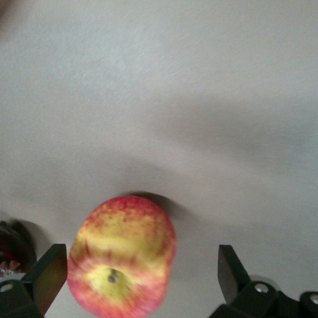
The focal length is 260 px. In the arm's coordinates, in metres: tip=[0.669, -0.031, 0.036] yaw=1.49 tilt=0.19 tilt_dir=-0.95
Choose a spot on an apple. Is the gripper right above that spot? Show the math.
Apple: at (121, 255)
Spot straight below the gripper: (142, 258)
Offset right in the image ≈ -0.006 m
Offset up in the image ≈ 0.017 m
Image right, in the arm's axes = (cos(yaw), sin(yaw)) = (cos(1.49), sin(1.49)) = (0.081, 0.997)
Image up, in the arm's axes = (-sin(yaw), cos(yaw)) = (-0.997, 0.081)
Move = offset right × image right + offset up × image up = -0.006 × (0.081, 0.997) + 0.017 × (-0.997, 0.081) = (-0.017, -0.005) m
Target = tip + move = (0.669, -0.031) + (-0.017, -0.005) = (0.652, -0.036) m
Distance to move = √((-0.017)² + (-0.005)²) = 0.018 m
Lined up (within 0.02 m)? 0.018 < 0.02, so yes
